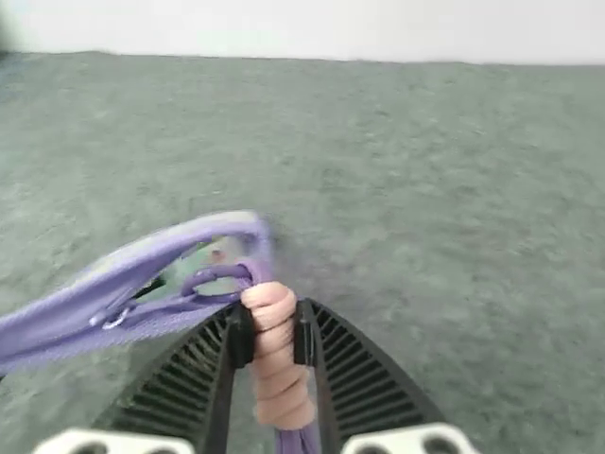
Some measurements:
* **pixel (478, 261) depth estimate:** 0.31 m
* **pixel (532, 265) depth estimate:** 0.31 m
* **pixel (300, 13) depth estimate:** 0.50 m
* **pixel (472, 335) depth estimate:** 0.28 m
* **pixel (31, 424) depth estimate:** 0.25 m
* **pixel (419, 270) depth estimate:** 0.31 m
